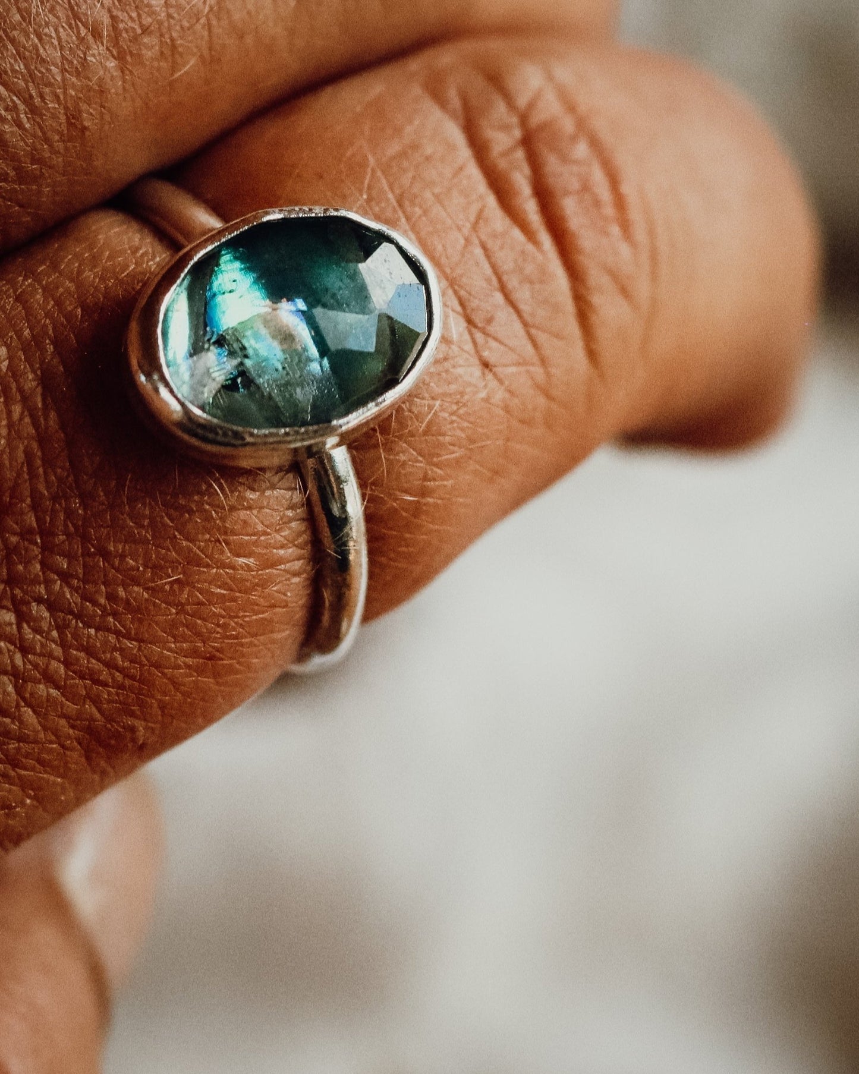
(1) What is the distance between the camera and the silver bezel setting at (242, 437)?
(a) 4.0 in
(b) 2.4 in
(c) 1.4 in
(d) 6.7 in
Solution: (b)
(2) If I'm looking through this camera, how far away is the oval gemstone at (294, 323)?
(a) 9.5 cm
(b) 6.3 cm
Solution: (b)
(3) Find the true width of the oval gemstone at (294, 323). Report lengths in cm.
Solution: 0.9 cm.
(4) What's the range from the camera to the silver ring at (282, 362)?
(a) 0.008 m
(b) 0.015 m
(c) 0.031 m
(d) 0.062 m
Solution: (d)
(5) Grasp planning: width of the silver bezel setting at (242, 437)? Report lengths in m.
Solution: 0.010 m.
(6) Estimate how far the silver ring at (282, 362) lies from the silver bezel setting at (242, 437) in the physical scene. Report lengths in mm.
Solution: 4 mm.
